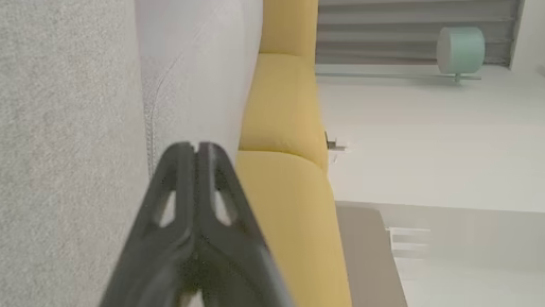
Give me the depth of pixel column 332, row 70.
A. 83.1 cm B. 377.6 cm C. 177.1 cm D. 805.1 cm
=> B
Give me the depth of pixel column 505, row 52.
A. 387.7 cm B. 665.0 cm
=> A
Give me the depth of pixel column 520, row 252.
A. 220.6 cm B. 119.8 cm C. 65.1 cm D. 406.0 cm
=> A
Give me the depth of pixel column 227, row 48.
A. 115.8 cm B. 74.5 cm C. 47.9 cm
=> A
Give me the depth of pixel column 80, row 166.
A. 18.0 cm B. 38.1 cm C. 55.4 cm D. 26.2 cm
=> D
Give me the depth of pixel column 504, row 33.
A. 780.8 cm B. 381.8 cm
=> B
